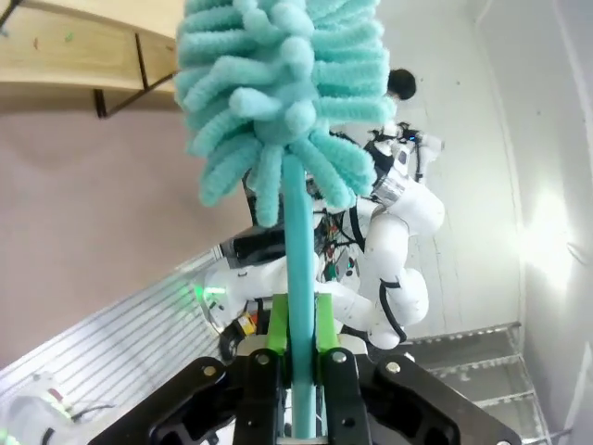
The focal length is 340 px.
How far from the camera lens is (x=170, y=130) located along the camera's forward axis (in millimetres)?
912

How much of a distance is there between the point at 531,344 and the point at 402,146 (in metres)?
3.498

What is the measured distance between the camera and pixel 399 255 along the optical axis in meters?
0.717

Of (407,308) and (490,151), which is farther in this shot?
(490,151)

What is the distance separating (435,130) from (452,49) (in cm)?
89.2

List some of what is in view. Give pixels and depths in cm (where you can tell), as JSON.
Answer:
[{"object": "shelves", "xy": [74, 56], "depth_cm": 44.1}, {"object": "teal fluffy duster", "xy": [277, 94]}]

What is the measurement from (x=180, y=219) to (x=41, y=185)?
1.413 ft

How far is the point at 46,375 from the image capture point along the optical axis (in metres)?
0.539

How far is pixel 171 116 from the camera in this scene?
92.3 centimetres

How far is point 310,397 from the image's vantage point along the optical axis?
124mm

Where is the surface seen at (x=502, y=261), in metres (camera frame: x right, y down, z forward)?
(2.267, 0.377, 3.256)

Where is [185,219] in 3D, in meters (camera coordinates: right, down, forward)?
(-0.322, -0.025, 0.925)

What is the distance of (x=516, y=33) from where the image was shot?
1.917m

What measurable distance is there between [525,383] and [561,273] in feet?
4.110

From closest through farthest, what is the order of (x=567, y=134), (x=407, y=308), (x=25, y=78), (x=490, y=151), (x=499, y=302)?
(x=25, y=78) → (x=407, y=308) → (x=567, y=134) → (x=490, y=151) → (x=499, y=302)

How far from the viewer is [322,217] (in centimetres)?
227.8

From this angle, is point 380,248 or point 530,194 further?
point 530,194

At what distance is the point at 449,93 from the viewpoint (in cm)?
300.5
